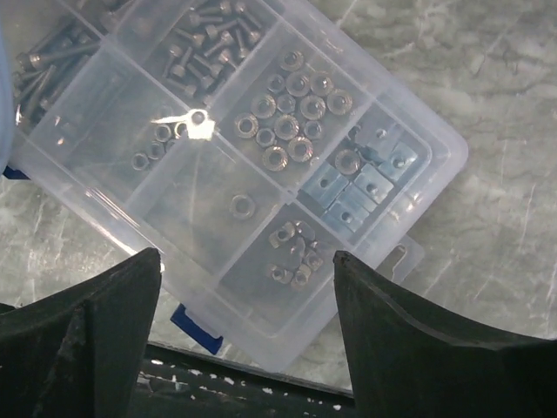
is the point at [526, 332] further away than 90 mm from cam
Answer yes or no.
Answer: yes
Compute the depth of the point at [387, 333] in camera coordinates. Answer in millimeters.
Answer: 85 mm
Camera-to-point at [169, 395] range (millimeters)?
Answer: 210 mm
How far off is the point at [309, 375] from the point at [146, 353] (millimeters)?
Answer: 93 mm
How much extra depth does the point at [231, 56] have over the point at [365, 345] (millimeters)?
Answer: 98 mm
Find the distance between the point at [526, 332] and the point at [231, 56]. Answer in millimeters.
Answer: 225 mm
At what distance from the camera does the point at [309, 375] appear (millimeters)?
Answer: 215 mm
So is the point at [146, 353] further from the camera than 400 mm, would you say? Answer yes or no.
Answer: no
